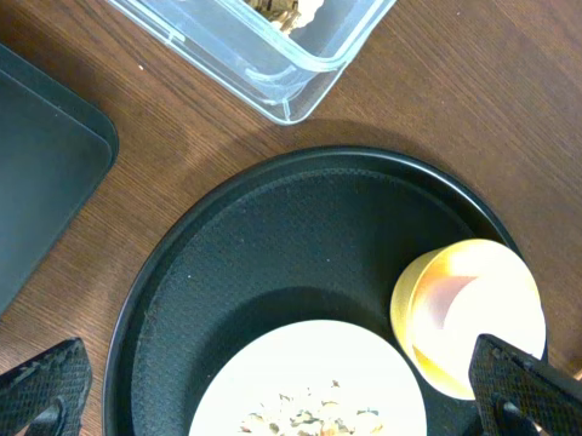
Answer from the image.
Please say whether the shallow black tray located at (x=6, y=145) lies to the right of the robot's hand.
no
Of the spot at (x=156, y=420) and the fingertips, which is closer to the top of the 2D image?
the fingertips
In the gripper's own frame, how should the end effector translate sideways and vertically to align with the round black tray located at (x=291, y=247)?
7 millimeters to the right, 84 millimeters down
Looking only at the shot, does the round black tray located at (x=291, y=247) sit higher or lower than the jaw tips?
higher
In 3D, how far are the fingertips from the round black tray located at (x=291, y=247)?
214 millimeters
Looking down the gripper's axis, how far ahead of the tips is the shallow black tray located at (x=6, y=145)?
184 millimeters
